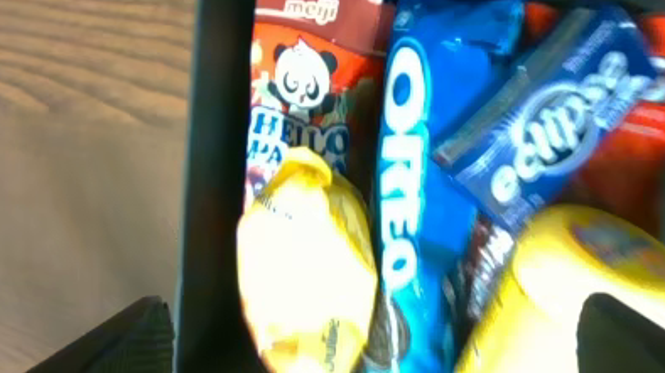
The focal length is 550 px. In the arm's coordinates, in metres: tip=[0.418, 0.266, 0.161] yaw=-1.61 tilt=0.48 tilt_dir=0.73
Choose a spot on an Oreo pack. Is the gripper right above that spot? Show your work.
Oreo pack: at (414, 174)
Spot straight below the gripper: (473, 210)
Gap right in the image ≈ -0.019 m
Gap up in the image ≈ 0.013 m
Image right, in the arm's axes = (cos(yaw), sin(yaw)) = (cos(-1.61), sin(-1.61)) = (-0.039, -0.999)
Image up, in the arm's axes = (-sin(yaw), cos(yaw)) = (0.999, -0.039)
Move = gap right * image right + gap up * image up = -0.019 * (-0.039, -0.999) + 0.013 * (0.999, -0.039) = (0.014, 0.018) m
Target = tip + move = (0.418, 0.266) + (0.014, 0.018) = (0.432, 0.284) m
Distance to move = sqrt(0.014^2 + 0.018^2) = 0.023 m
Lined up (within 0.02 m)? 0.023 >= 0.02, so no
